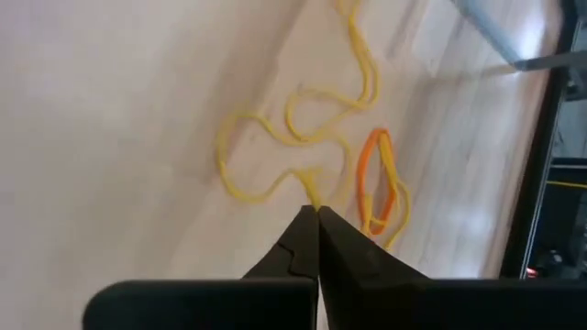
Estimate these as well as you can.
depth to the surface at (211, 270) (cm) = 14.3
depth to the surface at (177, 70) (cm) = 12.9
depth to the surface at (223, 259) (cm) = 14.6
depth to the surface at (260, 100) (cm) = 15.5
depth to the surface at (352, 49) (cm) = 19.2
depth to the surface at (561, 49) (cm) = 44.7
